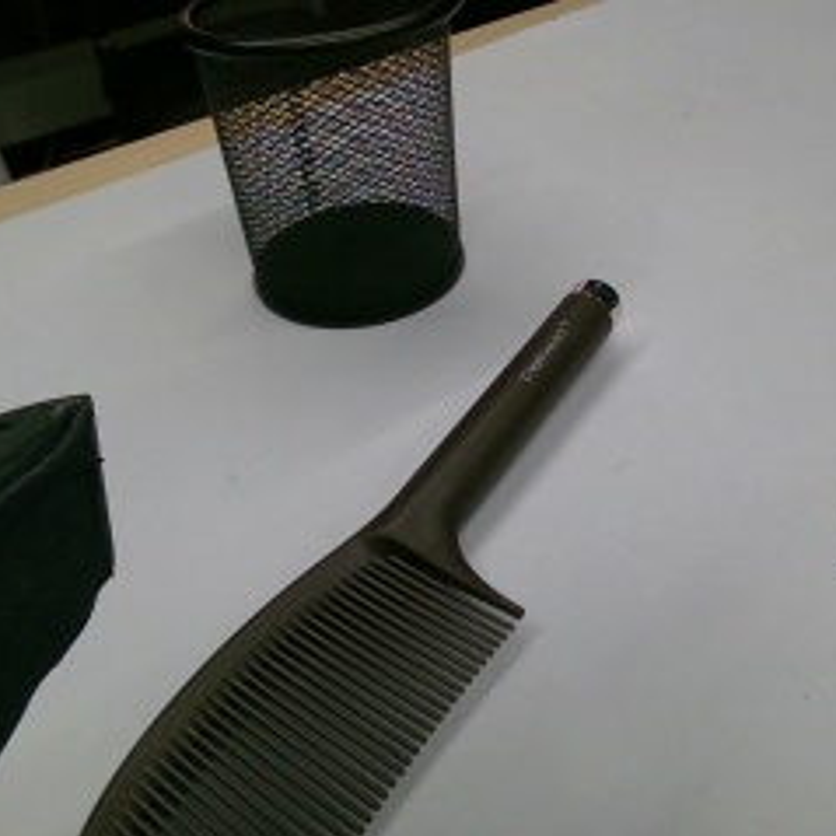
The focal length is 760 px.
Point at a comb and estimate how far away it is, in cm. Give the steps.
Location: (386, 645)
Edges: (332, 550), (477, 692)
Span in the image = √((477 - 332)² + (692 - 550)²) = 203 px
True span ≈ 4.7 cm
Distance from the camera = focal length × true span / span in the image = 760 × 4.7 / 203 = 17.6 cm
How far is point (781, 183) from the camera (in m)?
0.325
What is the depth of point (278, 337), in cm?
27.0
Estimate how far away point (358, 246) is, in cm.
25.4
